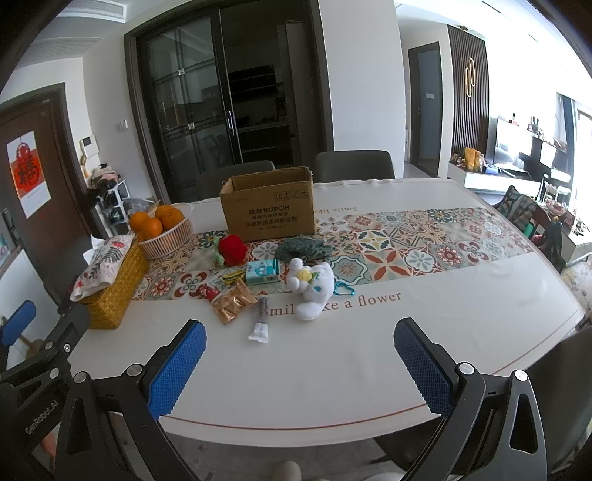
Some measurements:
> How distant is the point at (299, 267) from the point at (278, 301)?
A) 8.5 centimeters B) 16.4 centimeters
A)
> Along the viewing direction, how far away is the point at (278, 301)?
A) 386.0 centimeters B) 188.4 centimeters C) 44.9 centimeters D) 91.9 centimeters
C)
> Which is closer to where the photo was taken from, the point at (360, 419) or the point at (279, 371)?
A) the point at (360, 419) B) the point at (279, 371)
A)
> what is distance of the point at (476, 231) to the camera
A) 6.7 centimeters B) 55.8 centimeters C) 27.6 centimeters D) 13.6 centimeters
B)
> I'm trying to figure out if the point at (299, 267) or the point at (306, 184) is closer to the camera. Which?
A) the point at (299, 267) B) the point at (306, 184)
A)
> Is the point at (164, 266) less than 79 centimeters out from the lens?
A) Yes B) No
A)
